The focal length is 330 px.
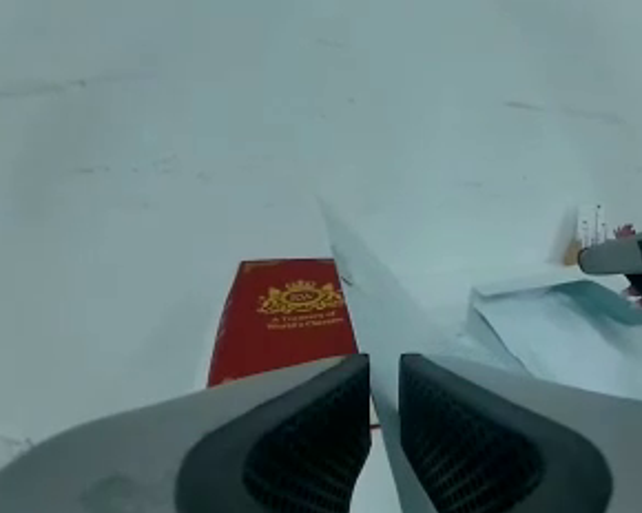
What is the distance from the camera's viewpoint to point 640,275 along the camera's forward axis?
0.21 metres

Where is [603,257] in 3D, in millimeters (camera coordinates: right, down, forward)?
(228, 10, 218)

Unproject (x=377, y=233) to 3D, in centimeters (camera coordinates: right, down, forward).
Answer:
(8.8, -3.5, 51.8)

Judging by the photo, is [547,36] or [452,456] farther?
[547,36]

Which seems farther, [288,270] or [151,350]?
[151,350]

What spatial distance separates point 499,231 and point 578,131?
10.26 inches

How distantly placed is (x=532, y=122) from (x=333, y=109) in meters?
0.36

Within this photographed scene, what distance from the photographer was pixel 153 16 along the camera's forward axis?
352 mm

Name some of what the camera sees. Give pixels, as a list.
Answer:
- thin sheet (404, 304)

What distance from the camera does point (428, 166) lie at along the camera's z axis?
1.592ft

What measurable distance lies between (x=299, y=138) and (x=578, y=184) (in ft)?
1.82

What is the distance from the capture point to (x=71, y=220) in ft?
1.46

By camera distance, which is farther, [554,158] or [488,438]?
[554,158]

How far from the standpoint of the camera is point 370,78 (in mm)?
421

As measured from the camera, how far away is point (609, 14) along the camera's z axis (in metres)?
0.40

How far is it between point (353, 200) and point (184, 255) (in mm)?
262

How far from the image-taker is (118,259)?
0.48 meters

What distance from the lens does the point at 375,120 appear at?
1.465 ft
